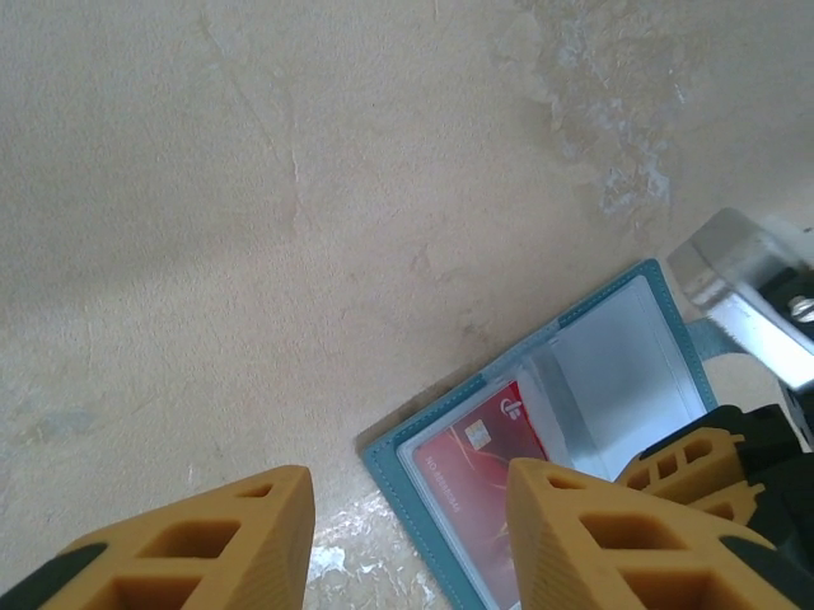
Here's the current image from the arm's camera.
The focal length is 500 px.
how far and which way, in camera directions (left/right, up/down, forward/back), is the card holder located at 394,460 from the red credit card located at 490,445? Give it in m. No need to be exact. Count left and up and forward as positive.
+0.04, +0.00, -0.01

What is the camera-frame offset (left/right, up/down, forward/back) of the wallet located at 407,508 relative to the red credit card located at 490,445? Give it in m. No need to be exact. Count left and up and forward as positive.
+0.04, -0.02, -0.01

